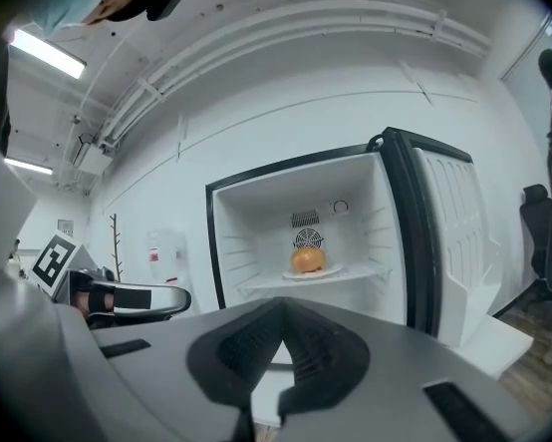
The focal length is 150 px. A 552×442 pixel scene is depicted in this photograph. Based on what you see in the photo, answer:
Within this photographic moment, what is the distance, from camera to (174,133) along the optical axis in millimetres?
1478

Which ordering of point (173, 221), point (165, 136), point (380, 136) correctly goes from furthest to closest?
point (165, 136)
point (173, 221)
point (380, 136)

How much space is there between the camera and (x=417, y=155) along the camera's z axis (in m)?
0.190

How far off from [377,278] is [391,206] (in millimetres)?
214

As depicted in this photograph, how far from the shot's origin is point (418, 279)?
0.181 metres

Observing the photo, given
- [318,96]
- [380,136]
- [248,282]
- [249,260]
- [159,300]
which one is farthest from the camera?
[318,96]

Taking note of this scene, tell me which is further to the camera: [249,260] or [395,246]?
[249,260]

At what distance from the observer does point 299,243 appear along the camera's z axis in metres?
0.475

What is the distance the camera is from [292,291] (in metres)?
0.469

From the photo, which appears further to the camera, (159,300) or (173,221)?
(173,221)

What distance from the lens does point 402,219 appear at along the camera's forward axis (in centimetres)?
21.6

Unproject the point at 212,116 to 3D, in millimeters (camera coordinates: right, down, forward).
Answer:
(-662, -1075, 1324)

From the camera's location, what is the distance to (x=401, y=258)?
0.714ft

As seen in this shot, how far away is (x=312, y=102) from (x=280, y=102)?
0.277 m

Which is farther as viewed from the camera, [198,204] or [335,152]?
[198,204]

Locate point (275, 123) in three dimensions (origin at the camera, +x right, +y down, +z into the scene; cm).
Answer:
(-1.2, -79.1, 110.1)

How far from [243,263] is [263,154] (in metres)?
0.932

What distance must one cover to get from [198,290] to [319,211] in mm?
1204

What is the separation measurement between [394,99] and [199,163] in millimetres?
1778

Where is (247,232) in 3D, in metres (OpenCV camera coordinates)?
(-0.089, 0.037, 0.468)

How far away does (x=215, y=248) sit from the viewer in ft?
1.078

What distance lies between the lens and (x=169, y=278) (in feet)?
3.535

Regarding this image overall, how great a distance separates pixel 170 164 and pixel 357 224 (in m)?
1.830
